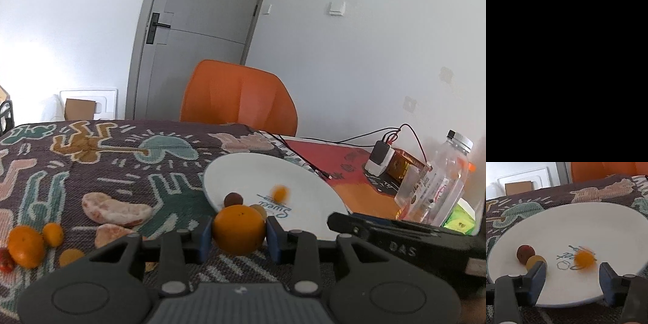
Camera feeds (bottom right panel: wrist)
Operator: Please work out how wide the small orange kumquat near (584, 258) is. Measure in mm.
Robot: 26 millimeters
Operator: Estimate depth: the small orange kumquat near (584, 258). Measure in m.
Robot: 0.248 meters
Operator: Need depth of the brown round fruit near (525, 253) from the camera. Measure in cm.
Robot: 26.9 centimeters
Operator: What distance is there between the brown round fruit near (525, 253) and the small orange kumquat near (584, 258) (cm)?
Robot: 7.8 centimeters
